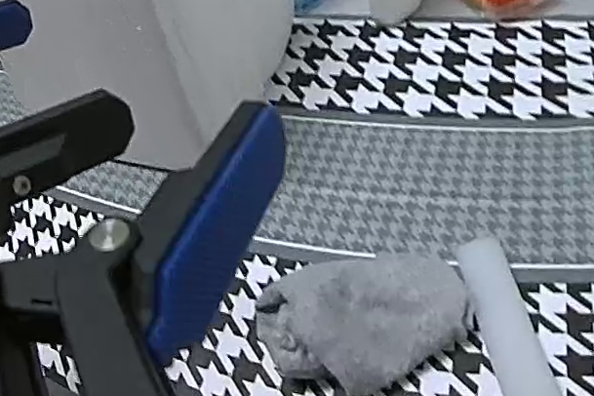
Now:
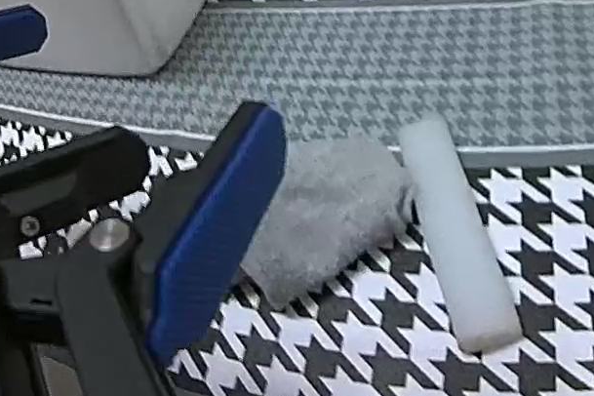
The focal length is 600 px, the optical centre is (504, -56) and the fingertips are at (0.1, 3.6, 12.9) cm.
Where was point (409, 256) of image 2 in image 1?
[469, 358]
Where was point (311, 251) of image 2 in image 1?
[386, 354]
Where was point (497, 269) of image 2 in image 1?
[547, 369]
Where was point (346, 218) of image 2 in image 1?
[418, 328]
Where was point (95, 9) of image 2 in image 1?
[162, 114]
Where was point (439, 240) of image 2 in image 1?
[495, 343]
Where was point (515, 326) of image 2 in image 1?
out of view
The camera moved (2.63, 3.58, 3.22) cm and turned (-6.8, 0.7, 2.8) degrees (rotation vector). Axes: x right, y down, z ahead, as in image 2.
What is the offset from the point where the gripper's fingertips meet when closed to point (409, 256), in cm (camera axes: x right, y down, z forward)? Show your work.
Same point in image 1: (469, 358)
Lens distortion: too large to triangulate
Depth by eye ≈ 20.3 cm
Right of the camera ≈ -3.6 cm
Down from the camera ≈ 11.8 cm
From the fingertips = (right, down, depth) - fingertips = (-3.6, 11.8, 20.3) - (0.1, 3.6, 12.9) = (-3.7, 8.2, 7.4) cm
Would the fingertips close on that exact spot? no
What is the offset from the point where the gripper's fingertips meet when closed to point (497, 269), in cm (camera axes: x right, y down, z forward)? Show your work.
Same point in image 1: (547, 369)
Lens distortion: too large to triangulate
Depth by eye ≈ 18.8 cm
Right of the camera ≈ -0.2 cm
Down from the camera ≈ 11.4 cm
From the fingertips = (right, down, depth) - fingertips = (-0.2, 11.4, 18.8) - (0.1, 3.6, 12.9) = (-0.3, 7.8, 5.9) cm
Would the fingertips close on that exact spot? no
